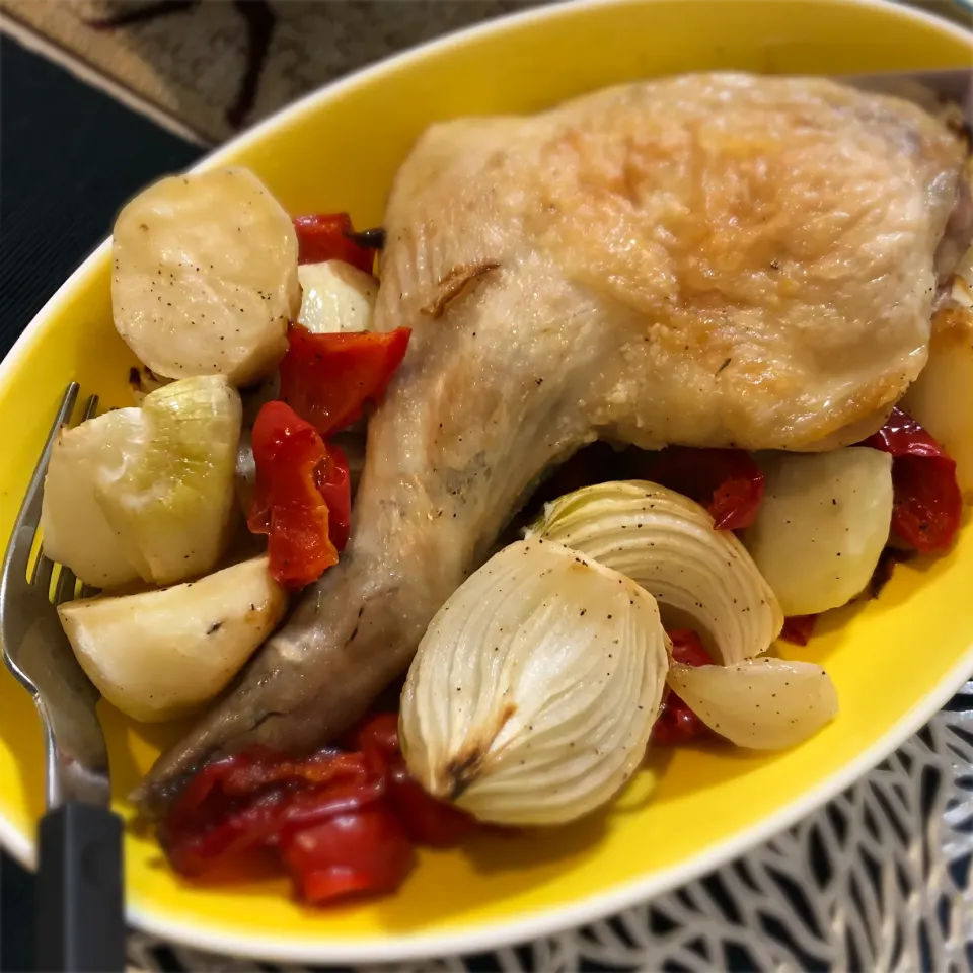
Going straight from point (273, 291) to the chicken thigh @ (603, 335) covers 7.7 cm.
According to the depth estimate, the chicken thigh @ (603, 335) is 33.9 cm from the camera.
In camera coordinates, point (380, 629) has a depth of 32.5 cm.
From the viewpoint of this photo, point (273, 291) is 34.0 cm away.
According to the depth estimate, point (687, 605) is 33.9 cm from the camera.
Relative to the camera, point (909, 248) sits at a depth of 33.9 cm.
